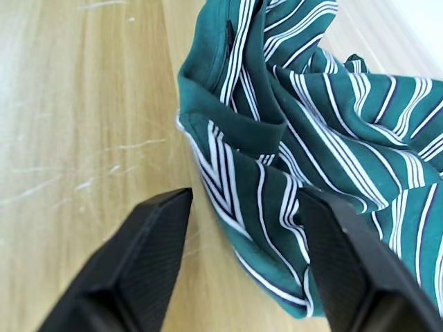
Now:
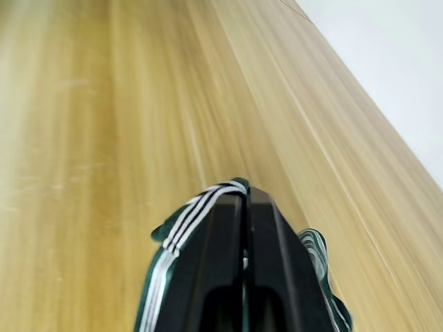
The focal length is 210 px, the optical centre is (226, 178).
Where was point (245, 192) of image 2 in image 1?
on the gripper
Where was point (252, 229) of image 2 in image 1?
on the gripper
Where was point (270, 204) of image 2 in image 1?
on the gripper
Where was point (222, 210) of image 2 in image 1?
on the gripper
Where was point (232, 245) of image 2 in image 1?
on the gripper
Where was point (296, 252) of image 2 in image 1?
on the gripper
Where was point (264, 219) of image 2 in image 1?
on the gripper
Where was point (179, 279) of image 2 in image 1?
on the gripper
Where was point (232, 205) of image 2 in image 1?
on the gripper
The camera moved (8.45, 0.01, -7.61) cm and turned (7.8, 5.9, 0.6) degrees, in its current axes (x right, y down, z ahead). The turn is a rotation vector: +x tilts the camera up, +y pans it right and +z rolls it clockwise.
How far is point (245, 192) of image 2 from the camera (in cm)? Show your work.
In image 1: it moves with the camera, so can't triangulate
Depth by eye ≈ 8.6 cm
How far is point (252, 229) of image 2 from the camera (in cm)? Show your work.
In image 1: it moves with the camera, so can't triangulate
Depth by eye ≈ 6.6 cm
